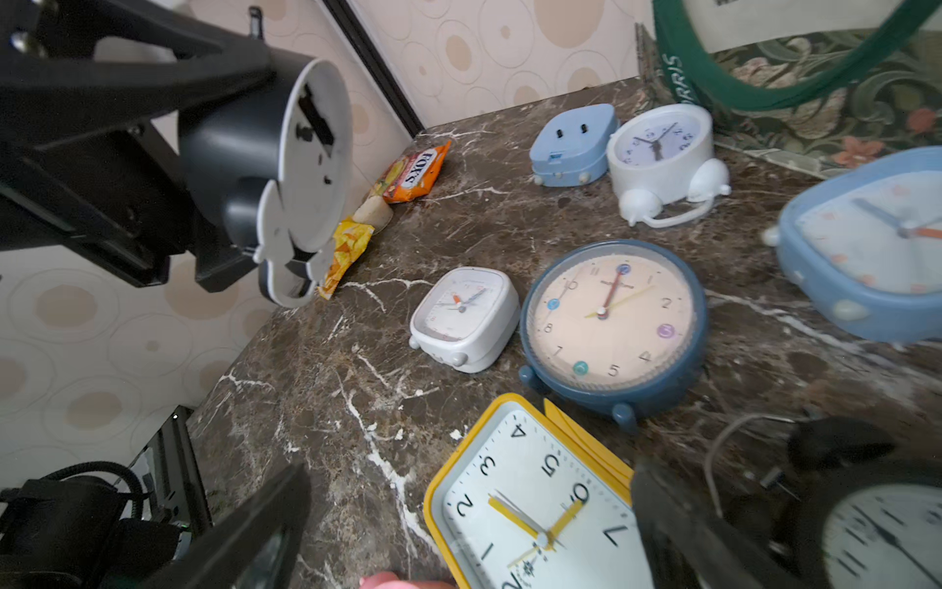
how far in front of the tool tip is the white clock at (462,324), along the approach The white clock at (462,324): 8 in.
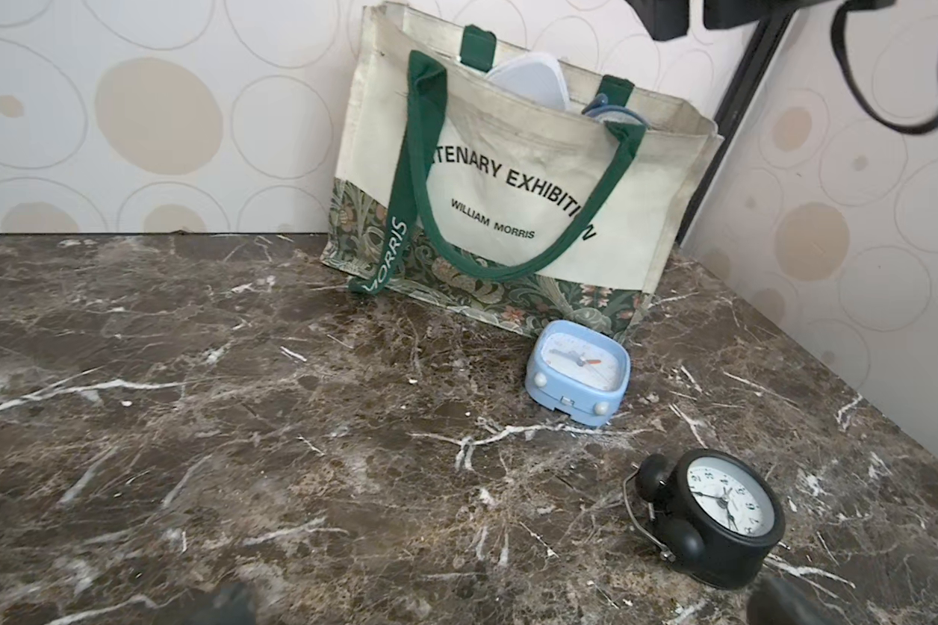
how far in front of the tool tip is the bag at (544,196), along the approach The bag at (544,196): 14 in.
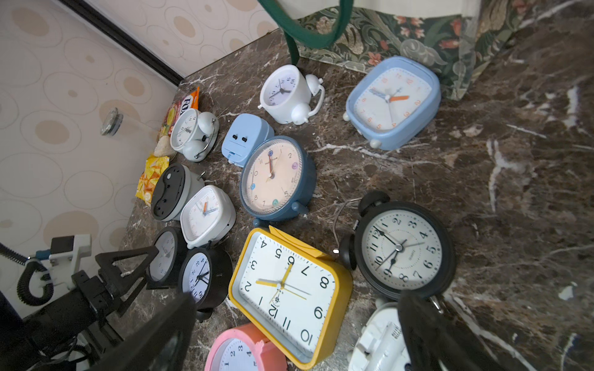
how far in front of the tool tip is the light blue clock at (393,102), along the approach The light blue clock at (393,102): 8 in.
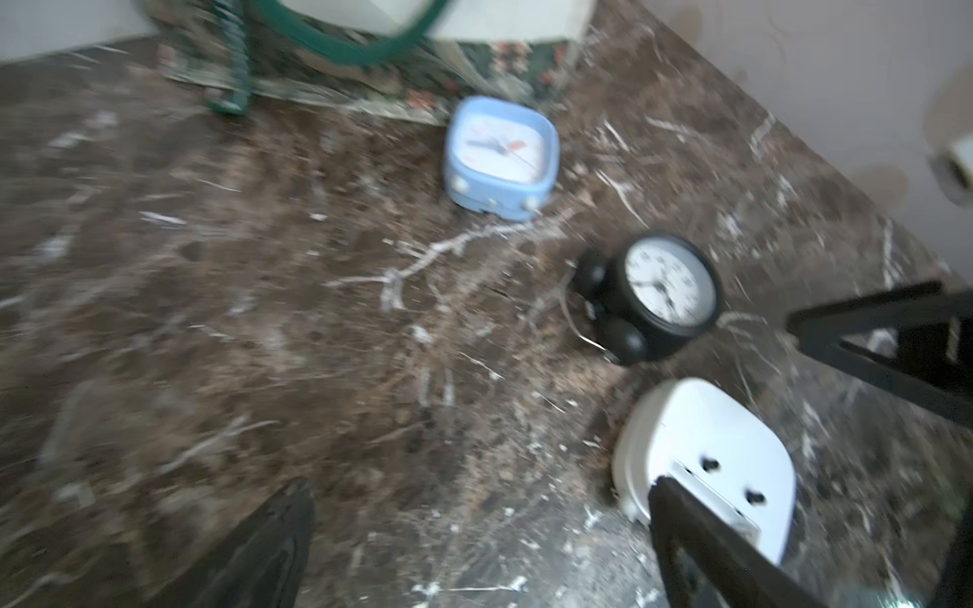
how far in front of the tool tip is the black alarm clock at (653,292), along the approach The black alarm clock at (653,292): 6 in.
